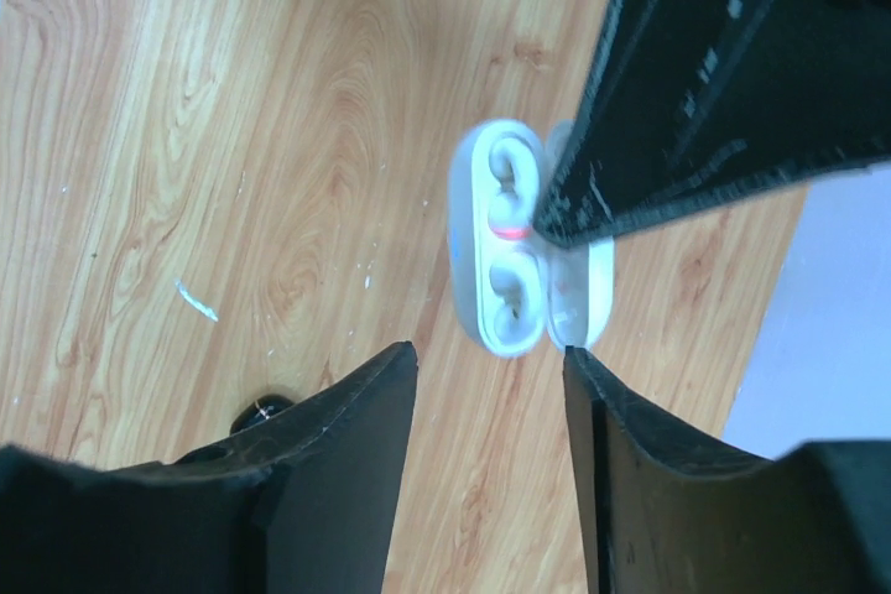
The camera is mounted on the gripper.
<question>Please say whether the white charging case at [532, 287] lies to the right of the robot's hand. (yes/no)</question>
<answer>Yes</answer>
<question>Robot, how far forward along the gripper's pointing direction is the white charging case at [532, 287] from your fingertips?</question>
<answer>1.5 cm</answer>
